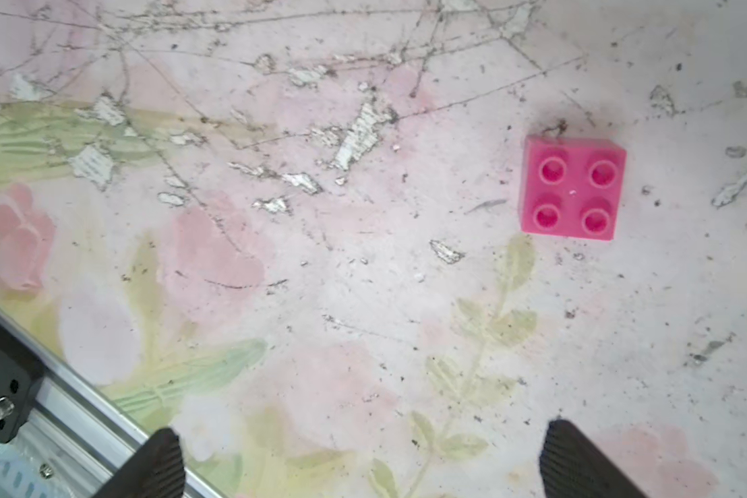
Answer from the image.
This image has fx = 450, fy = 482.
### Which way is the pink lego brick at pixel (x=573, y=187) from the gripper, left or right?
right

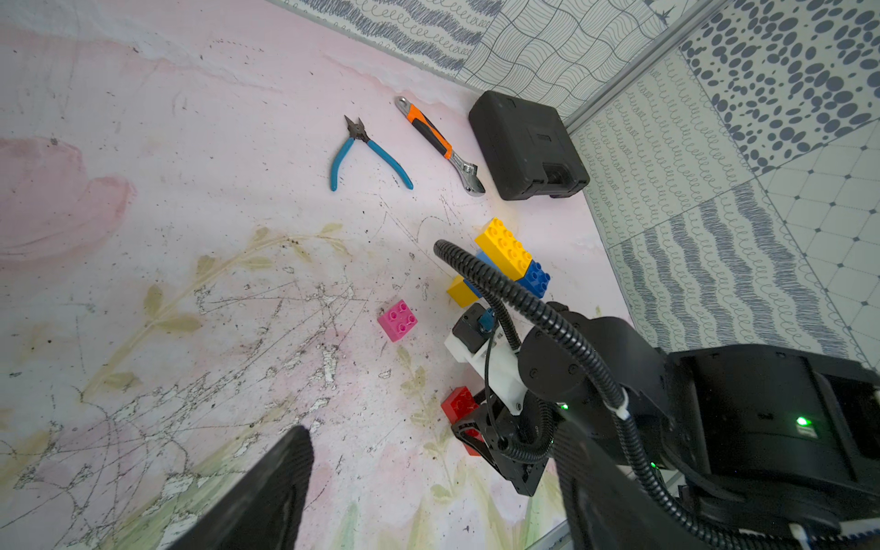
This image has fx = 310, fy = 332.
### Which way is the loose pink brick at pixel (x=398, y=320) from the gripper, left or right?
left

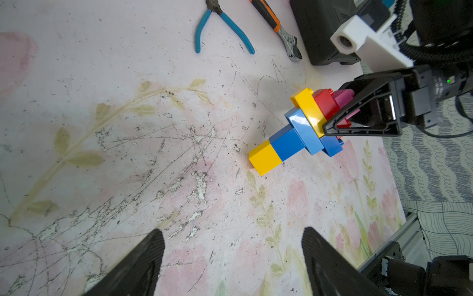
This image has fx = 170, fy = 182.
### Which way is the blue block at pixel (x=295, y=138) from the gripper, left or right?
right

